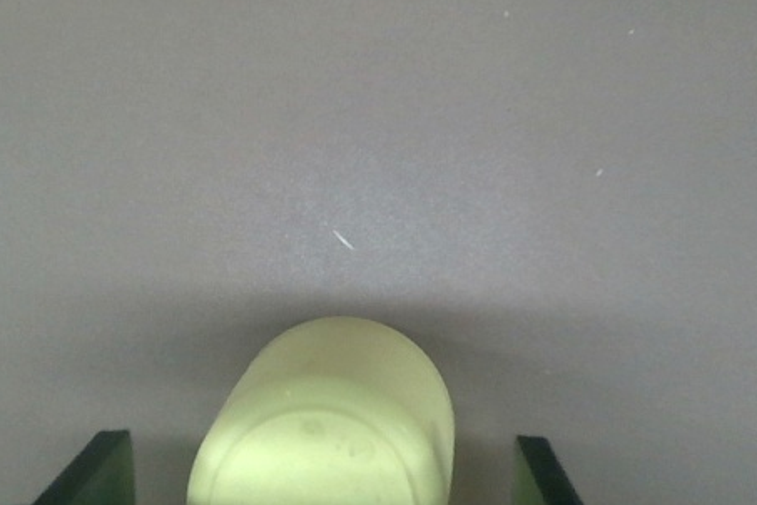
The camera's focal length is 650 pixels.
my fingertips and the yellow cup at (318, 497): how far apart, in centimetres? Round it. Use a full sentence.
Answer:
The gap between the jaw tips and the yellow cup at (318, 497) is about 3cm.
